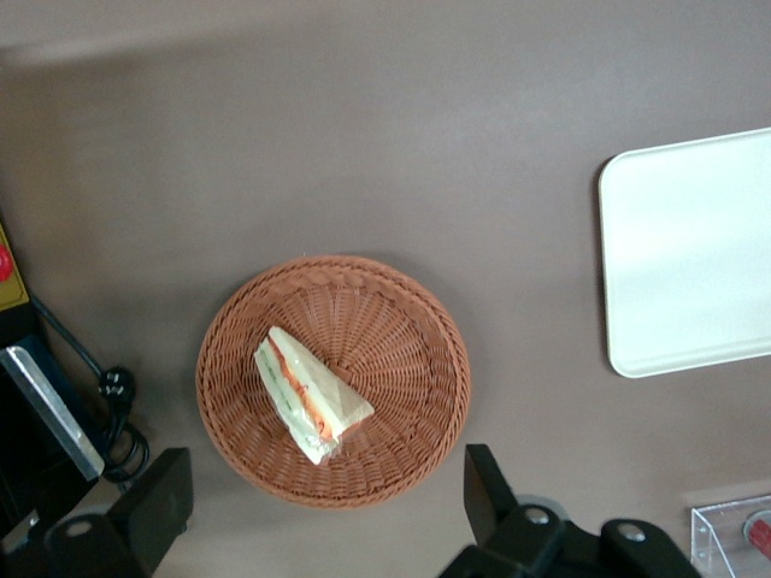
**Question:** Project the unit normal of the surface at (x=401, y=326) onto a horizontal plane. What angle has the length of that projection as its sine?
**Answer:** 6 degrees.

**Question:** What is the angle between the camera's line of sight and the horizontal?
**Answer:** 78 degrees.

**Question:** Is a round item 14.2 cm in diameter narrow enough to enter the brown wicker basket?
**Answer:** Yes.

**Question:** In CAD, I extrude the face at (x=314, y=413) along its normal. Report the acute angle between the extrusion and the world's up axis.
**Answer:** 42 degrees.

